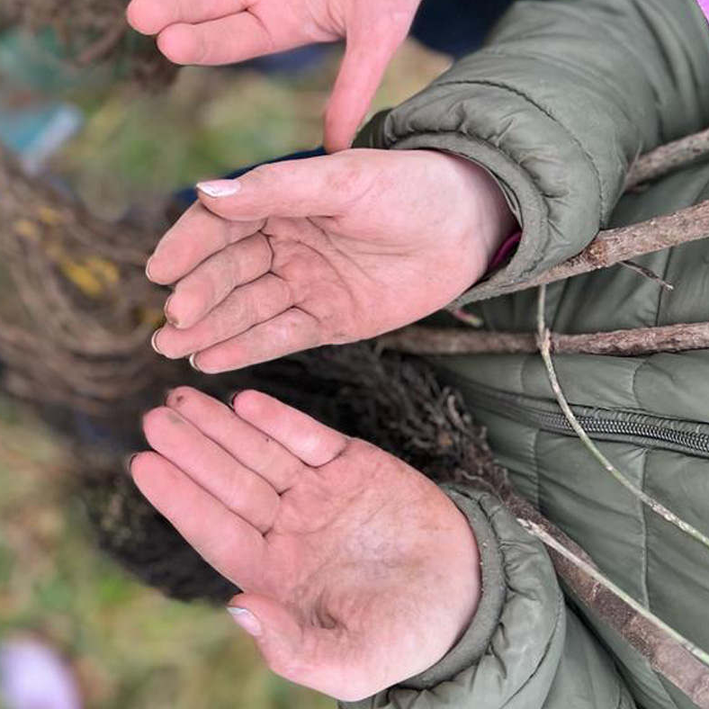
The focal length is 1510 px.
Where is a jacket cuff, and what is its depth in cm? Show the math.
Position in the image: (486, 604)
Edges: (451, 677), (477, 498)
Size in the image = sqrt((477 - 451)**2 + (677 - 498)**2) = 181 px
True size ~ 8.4 cm
Depth = focal length * true size / size in the image = 1510 * 8.4 / 181 = 70.1 cm
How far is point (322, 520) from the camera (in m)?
0.728
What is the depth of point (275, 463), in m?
0.738
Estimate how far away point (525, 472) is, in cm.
75.6
